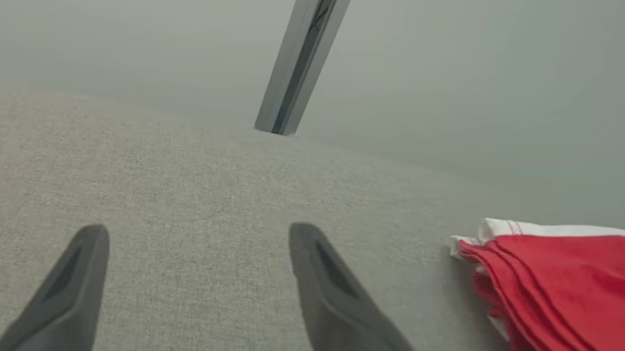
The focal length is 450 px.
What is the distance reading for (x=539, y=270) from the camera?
10.92 inches

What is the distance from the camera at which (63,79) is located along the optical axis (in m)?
0.633

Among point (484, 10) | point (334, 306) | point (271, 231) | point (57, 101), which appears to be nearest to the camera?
point (334, 306)

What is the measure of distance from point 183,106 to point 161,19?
133mm

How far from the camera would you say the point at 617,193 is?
926mm

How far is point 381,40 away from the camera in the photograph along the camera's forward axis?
0.712m

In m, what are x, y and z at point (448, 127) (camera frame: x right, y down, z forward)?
(0.212, -0.074, 0.807)

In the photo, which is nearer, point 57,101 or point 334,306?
point 334,306

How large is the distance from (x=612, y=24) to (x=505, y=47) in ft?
0.484

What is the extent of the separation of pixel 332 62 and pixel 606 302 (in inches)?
20.64

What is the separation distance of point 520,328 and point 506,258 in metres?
0.049

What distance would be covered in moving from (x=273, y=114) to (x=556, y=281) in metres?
0.529

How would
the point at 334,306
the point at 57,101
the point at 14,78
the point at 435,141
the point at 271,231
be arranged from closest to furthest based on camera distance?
the point at 334,306 → the point at 271,231 → the point at 57,101 → the point at 14,78 → the point at 435,141

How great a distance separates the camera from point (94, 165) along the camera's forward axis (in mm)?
275

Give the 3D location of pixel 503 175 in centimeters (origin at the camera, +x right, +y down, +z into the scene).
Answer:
(31.8, 0.4, 87.0)

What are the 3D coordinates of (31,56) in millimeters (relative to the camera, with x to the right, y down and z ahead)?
(-410, -180, 608)

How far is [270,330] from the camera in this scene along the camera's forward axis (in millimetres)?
210

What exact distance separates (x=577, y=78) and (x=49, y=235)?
2.638 feet

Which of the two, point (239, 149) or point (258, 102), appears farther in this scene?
point (258, 102)

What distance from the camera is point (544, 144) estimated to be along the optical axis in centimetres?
84.9

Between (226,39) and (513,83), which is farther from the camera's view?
(513,83)

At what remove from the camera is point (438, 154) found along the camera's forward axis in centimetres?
83.2

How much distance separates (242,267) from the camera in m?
0.240
